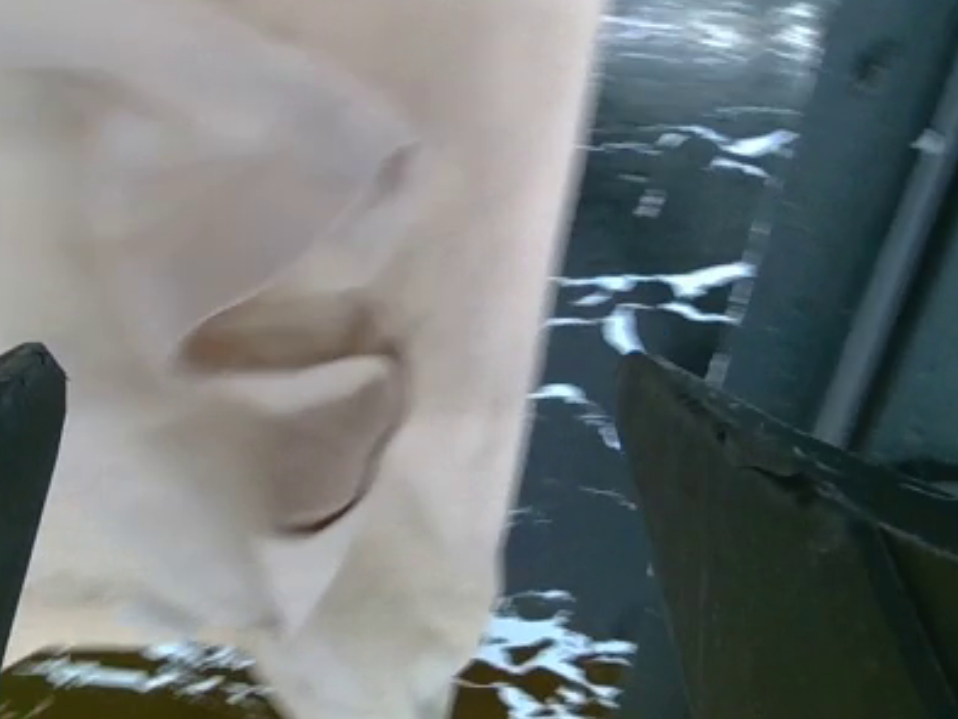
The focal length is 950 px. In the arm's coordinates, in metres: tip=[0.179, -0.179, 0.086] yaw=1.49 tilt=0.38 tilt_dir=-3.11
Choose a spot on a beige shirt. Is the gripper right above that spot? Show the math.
Beige shirt: at (62, 18)
Spot straight below the gripper: (362, 182)
Gap right in the picture ~ -0.065 m
Gap up in the picture ~ 0.034 m
Picture right, in the arm's axes = (cos(yaw), sin(yaw)) = (cos(1.49), sin(1.49)) = (0.081, 0.997)
Picture up, in the arm's axes = (-sin(yaw), cos(yaw)) = (-0.997, 0.081)
Move = gap right * picture right + gap up * picture up = -0.065 * (0.081, 0.997) + 0.034 * (-0.997, 0.081) = (-0.039, -0.062) m
Target = tip + move = (0.179, -0.179) + (-0.039, -0.062) = (0.140, -0.241) m
Length of the move = sqrt((-0.039)**2 + (-0.062)**2) = 0.073 m
Lined up (within 0.02 m)? 0.073 >= 0.02, so no
